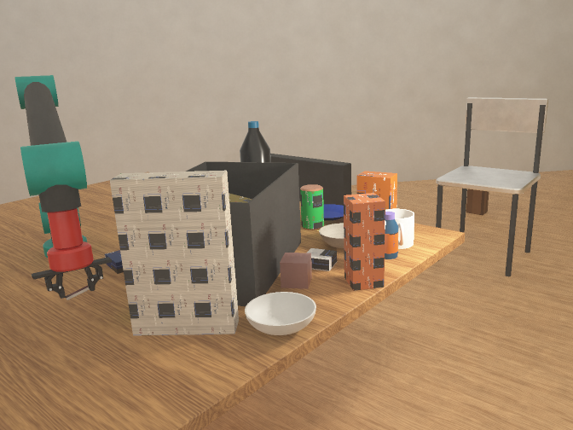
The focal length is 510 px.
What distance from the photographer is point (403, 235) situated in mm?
1254

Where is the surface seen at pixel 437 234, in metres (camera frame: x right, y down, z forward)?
(0.420, 0.053, 1.397)

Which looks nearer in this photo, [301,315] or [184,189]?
[184,189]

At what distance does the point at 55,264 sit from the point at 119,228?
0.120 m

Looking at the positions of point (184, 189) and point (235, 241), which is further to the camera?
point (235, 241)

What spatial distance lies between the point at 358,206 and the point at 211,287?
33.9 centimetres

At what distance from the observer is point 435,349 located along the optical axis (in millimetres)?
1959

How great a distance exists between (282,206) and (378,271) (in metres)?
0.272

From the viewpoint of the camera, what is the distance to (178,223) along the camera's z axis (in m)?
0.878

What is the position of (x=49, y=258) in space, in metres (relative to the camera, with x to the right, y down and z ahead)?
(-0.406, 0.074, 0.881)

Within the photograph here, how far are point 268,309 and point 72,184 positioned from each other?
420 millimetres

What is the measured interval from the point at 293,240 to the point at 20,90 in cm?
78.2

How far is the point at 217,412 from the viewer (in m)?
0.758

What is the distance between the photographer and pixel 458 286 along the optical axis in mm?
2474

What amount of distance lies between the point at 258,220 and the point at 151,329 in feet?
0.952

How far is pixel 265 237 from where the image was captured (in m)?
1.075

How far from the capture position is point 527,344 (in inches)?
77.18

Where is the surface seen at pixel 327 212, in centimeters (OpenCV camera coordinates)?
(13.0, -0.9, 162.8)

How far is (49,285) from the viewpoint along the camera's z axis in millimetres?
883

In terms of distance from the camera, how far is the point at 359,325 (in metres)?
2.161
